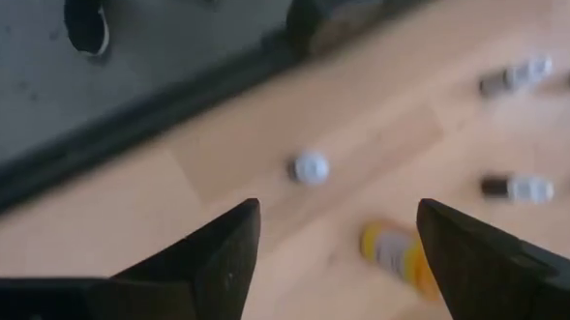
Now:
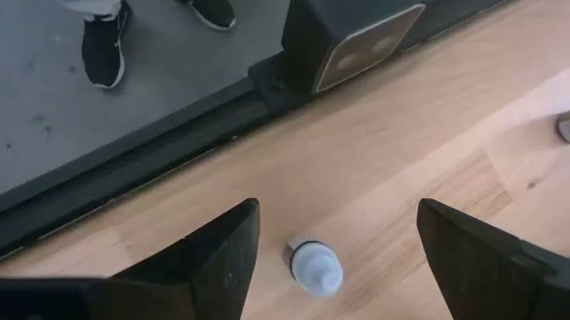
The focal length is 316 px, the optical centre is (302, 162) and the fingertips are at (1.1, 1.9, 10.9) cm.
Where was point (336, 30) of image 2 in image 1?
[325, 8]
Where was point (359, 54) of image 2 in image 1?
[340, 28]
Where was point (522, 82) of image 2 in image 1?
[458, 51]
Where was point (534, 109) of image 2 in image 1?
[466, 71]
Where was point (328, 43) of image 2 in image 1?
[321, 20]
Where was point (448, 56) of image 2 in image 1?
[405, 31]
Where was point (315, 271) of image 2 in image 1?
[312, 164]
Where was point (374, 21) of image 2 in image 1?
[350, 6]
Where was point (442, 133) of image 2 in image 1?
[399, 87]
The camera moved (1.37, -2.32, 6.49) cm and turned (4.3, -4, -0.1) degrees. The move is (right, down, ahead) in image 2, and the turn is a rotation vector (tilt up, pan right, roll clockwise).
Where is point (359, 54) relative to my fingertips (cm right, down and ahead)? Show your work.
Match in image 1: (340, 28)
Lens distortion: small
With the camera's turn undone = (340, 28) rotated by (-4.3, 4, 0.1) degrees = (361, 54)
Disparity in x = 361 - 359 = 2 px, too small to triangulate
Estimated depth ≈ 12.6 cm
Right of the camera = (x - centre x) * depth / focal length = (359 - 302) * 12.6 / 316 = 2.3 cm
Down from the camera = (y - centre y) * depth / focal length = (54 - 162) * 12.6 / 316 = -4.3 cm
Offset = (right, down, depth) - fingertips = (2.3, -4.3, 12.6) - (1.1, 1.9, 10.9) = (1.2, -6.2, 1.7) cm
Between the fingers? no
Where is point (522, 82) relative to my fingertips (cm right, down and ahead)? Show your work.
Match in image 1: (458, 51)
Lens distortion: small
With the camera's turn undone = (458, 51) rotated by (-4.3, 4, 0.1) degrees = (483, 74)
Disparity in x = 483 - 522 = -39 px
Pixels from centre = 483 - 302 = 181 px
Depth = (focal length * move right - pixels from centre * move ahead) / disparity = (316 * 1.37 - 181 * 6.49) / (-39) = (432.92 - 1174.69) / (-39) = -741.77 / (-39) = 19.0 cm
Right of the camera = (x - centre x) * depth / focal length = (522 - 302) * 19.0 / 316 = 13.2 cm
Down from the camera = (y - centre y) * depth / focal length = (82 - 162) * 19.0 / 316 = -4.8 cm
Offset = (right, down, depth) - fingertips = (13.2, -4.8, 19.0) - (1.1, 1.9, 10.9) = (12.1, -6.7, 8.1) cm
Between the fingers? no
